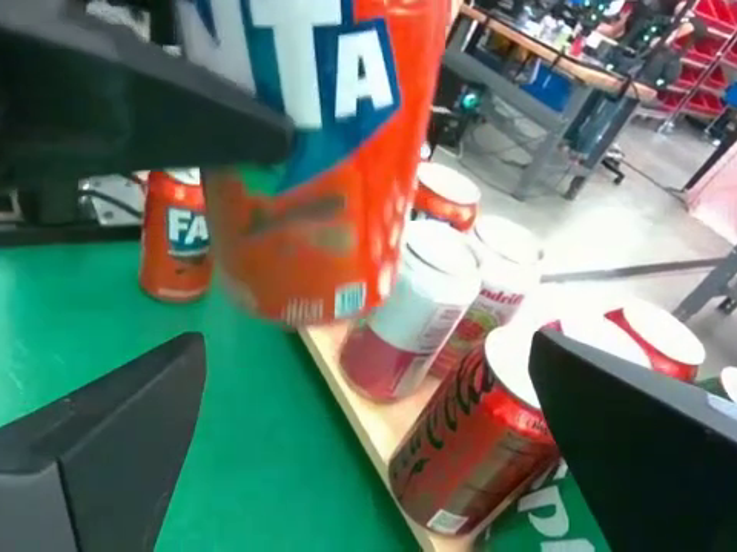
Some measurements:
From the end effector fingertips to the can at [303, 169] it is 0.05 meters.
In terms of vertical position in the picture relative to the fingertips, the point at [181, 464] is further down.
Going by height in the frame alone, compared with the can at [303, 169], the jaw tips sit lower.
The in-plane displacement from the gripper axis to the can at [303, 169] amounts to 0.02 meters to the left and 0.04 meters up.
